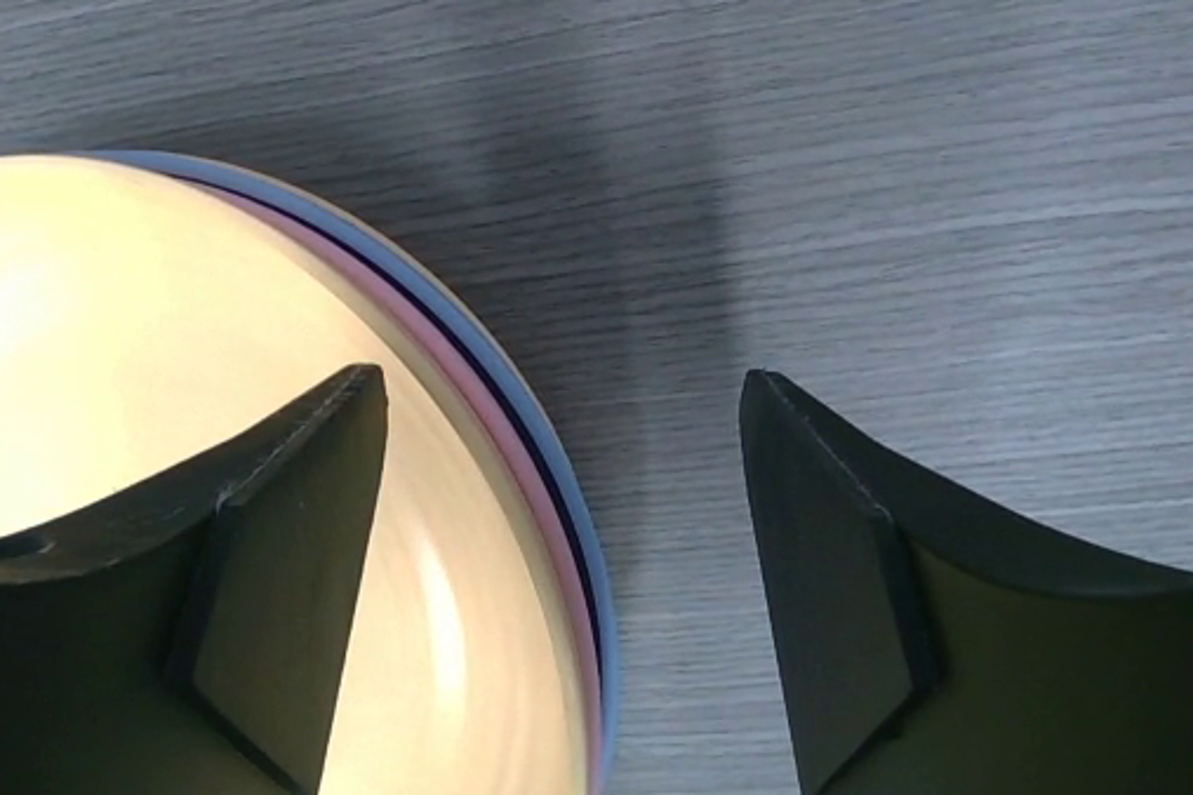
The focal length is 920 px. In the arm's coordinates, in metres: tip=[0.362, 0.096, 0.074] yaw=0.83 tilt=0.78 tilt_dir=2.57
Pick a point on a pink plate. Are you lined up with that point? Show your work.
Pink plate: pixel (455, 365)
Going straight down, the gripper lands at: (605, 335)
Offset right in the image ≈ -0.018 m
Offset up in the image ≈ 0.004 m
Image right, in the arm's axes = (cos(yaw), sin(yaw)) = (cos(0.83), sin(0.83)) = (0.675, 0.738)
Image up, in the arm's axes = (-sin(yaw), cos(yaw)) = (-0.738, 0.675)
Move = offset right · image right + offset up · image up = -0.018 · (0.675, 0.738) + 0.004 · (-0.738, 0.675) = (-0.015, -0.011) m
Goal = tip + move = (0.362, 0.096) + (-0.015, -0.011) = (0.347, 0.085) m
Distance to move = √((-0.015)² + (-0.011)²) = 0.019 m
Lined up (within 0.02 m)? 0.019 < 0.02, so yes
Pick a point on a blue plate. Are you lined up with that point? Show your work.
Blue plate: pixel (521, 412)
Going straight down, the gripper lands at: (605, 335)
Offset right in the image ≈ -0.008 m
Offset up in the image ≈ -0.006 m
Image right, in the arm's axes = (cos(yaw), sin(yaw)) = (cos(0.83), sin(0.83)) = (0.675, 0.738)
Image up, in the arm's axes = (-sin(yaw), cos(yaw)) = (-0.738, 0.675)
Move = offset right · image right + offset up · image up = -0.008 · (0.675, 0.738) + (-0.006) · (-0.738, 0.675) = (-0.001, -0.010) m
Goal = tip + move = (0.362, 0.096) + (-0.001, -0.010) = (0.361, 0.086) m
Distance to move = √((-0.001)² + (-0.010)²) = 0.010 m
Lined up (within 0.02 m)? 0.010 < 0.02, so yes
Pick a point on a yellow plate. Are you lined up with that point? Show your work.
Yellow plate: pixel (83, 311)
Going straight down, the gripper lands at: (605, 335)
Offset right in the image ≈ -0.111 m
Offset up in the image ≈ 0.006 m
Image right, in the arm's axes = (cos(yaw), sin(yaw)) = (cos(0.83), sin(0.83)) = (0.675, 0.738)
Image up, in the arm's axes = (-sin(yaw), cos(yaw)) = (-0.738, 0.675)
Move = offset right · image right + offset up · image up = -0.111 · (0.675, 0.738) + 0.006 · (-0.738, 0.675) = (-0.079, -0.078) m
Goal = tip + move = (0.362, 0.096) + (-0.079, -0.078) = (0.283, 0.018) m
Distance to move = √((-0.079)² + (-0.078)²) = 0.111 m
Lined up (within 0.02 m)? 0.111 ≥ 0.02, so no
